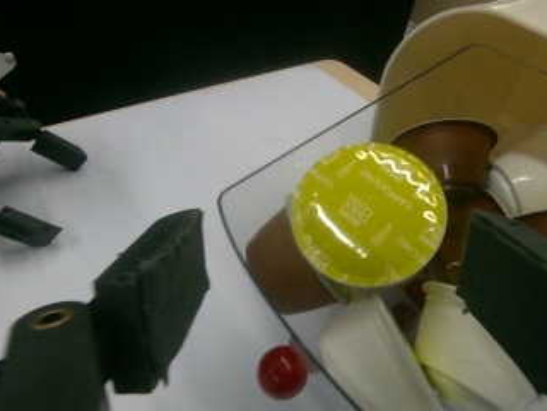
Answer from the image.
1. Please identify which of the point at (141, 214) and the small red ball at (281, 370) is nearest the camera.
the small red ball at (281, 370)
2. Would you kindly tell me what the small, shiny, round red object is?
It looks like a small red ball or bead.
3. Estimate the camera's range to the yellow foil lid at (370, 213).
~0.124 m
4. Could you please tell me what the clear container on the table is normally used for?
Holding or storing small items.
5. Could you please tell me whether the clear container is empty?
No, the clear container has several items in it.
